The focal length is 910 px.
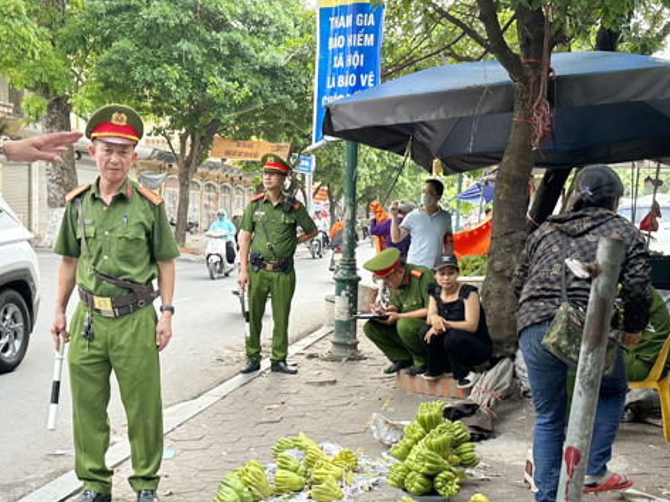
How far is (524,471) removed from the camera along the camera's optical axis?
5.81 metres

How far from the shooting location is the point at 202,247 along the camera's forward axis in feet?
113

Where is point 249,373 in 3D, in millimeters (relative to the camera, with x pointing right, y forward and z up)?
(-876, 9190, -1249)

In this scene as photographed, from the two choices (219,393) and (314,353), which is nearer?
(219,393)

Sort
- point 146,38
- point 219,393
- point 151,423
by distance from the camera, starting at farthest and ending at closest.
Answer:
point 146,38 → point 219,393 → point 151,423

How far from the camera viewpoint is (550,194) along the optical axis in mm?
10342

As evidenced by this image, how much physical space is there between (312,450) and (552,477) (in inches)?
58.0

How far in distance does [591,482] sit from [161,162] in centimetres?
3845

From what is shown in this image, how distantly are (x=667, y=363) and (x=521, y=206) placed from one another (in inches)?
75.3

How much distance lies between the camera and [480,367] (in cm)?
770

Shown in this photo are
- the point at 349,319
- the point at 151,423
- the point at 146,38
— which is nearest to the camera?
the point at 151,423

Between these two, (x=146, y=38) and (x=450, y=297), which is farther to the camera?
(x=146, y=38)

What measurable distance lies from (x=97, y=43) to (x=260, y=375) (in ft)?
57.8

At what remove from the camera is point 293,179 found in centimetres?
1091

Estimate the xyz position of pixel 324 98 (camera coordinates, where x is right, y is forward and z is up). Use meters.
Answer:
(-0.12, 9.50, 1.57)

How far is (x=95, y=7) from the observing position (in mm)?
23423

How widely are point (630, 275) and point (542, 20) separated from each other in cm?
382

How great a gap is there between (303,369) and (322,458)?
4.04 meters

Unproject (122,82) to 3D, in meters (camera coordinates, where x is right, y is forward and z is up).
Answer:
(-5.74, 24.36, 4.55)

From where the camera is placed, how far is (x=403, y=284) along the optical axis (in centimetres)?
820

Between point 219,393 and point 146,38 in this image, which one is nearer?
point 219,393

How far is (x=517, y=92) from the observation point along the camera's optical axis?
7760 mm

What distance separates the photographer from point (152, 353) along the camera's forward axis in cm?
490
